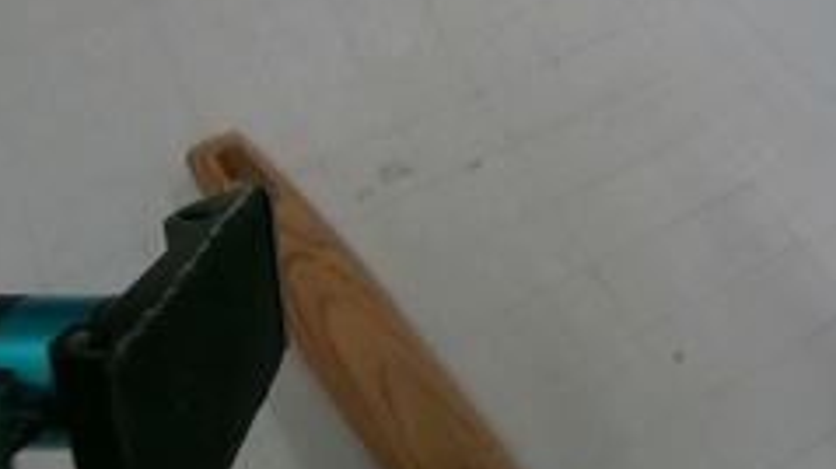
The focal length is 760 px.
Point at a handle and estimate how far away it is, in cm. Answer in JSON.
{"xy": [386, 369], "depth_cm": 15.0}
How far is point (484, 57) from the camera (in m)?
0.214
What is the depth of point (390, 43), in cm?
21.7
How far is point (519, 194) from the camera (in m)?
0.193
